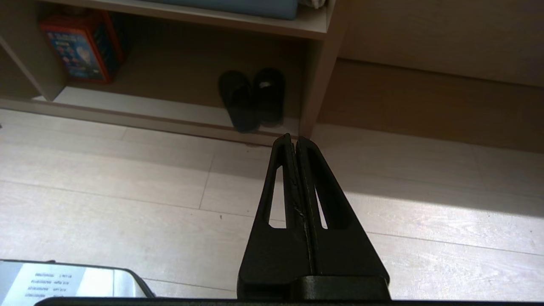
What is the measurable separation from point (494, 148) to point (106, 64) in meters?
1.396

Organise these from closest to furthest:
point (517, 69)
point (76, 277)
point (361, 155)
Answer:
1. point (76, 277)
2. point (361, 155)
3. point (517, 69)

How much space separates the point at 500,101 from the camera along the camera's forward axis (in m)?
1.151

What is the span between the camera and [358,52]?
46.24 inches

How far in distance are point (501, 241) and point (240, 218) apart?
78.2 centimetres

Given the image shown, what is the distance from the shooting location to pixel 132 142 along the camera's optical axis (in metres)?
0.887

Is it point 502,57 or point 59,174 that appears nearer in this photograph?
point 59,174

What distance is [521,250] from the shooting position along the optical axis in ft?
2.624

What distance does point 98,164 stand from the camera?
831mm

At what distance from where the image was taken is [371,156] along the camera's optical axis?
94.0cm

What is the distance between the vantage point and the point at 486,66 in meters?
1.164

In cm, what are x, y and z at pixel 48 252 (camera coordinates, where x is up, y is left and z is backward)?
(-25.3, 56.1, -68.1)

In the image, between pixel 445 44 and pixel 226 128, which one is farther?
pixel 445 44

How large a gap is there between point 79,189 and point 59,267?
1.321ft

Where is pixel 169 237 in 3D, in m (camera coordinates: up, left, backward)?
(-0.229, 0.275, -0.732)

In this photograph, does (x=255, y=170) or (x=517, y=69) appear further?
(x=517, y=69)

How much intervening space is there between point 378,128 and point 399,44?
1.315 ft

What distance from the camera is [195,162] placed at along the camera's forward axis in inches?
34.14

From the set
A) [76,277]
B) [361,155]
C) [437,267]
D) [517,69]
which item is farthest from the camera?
[517,69]

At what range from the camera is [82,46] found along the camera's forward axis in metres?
0.807

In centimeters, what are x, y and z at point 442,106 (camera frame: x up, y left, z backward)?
(18.8, -69.5, -110.7)

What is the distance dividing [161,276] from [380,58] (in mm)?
1155

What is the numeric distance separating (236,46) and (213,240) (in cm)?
73.5
